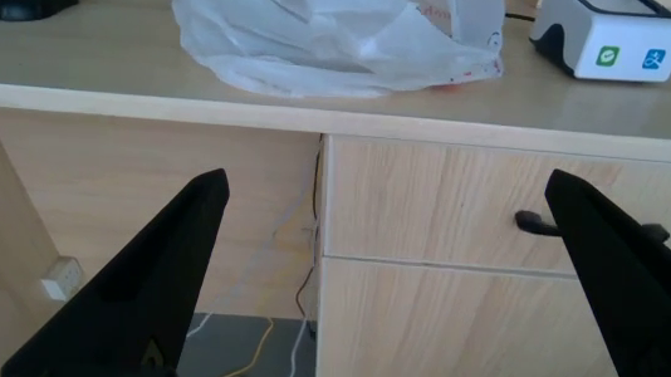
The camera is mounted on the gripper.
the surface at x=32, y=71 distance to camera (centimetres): 32.7
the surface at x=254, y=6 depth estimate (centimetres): 29.5
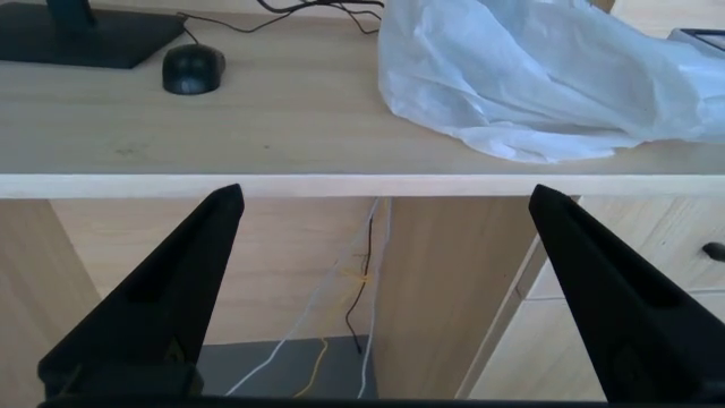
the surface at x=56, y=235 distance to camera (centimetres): 76.7
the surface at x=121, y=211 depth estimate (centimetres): 78.0
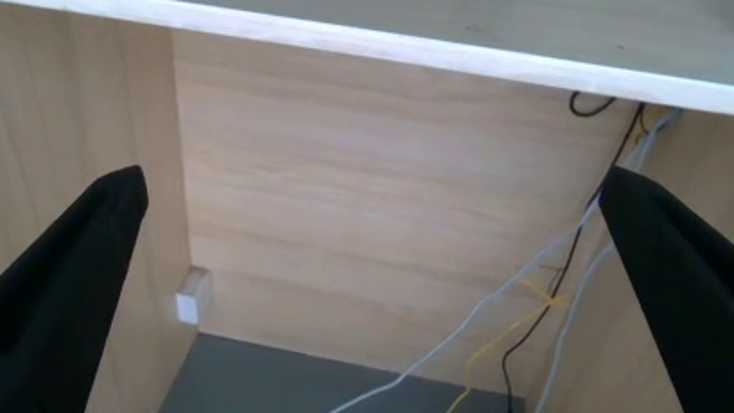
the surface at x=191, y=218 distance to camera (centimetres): 107.2
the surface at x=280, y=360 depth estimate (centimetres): 123.9
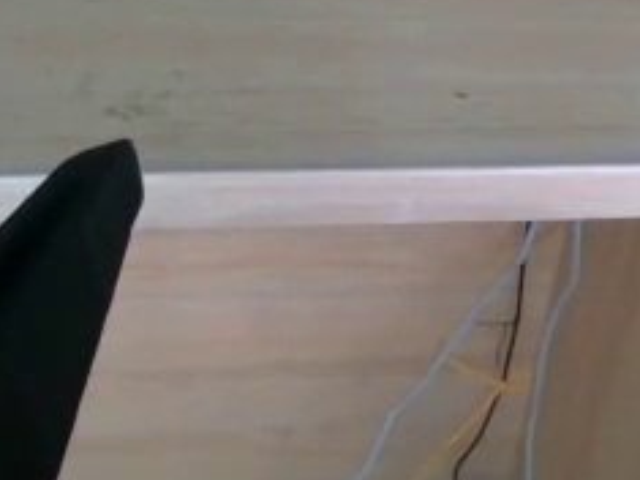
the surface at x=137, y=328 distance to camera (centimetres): 91.3
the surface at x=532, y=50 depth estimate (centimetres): 28.4
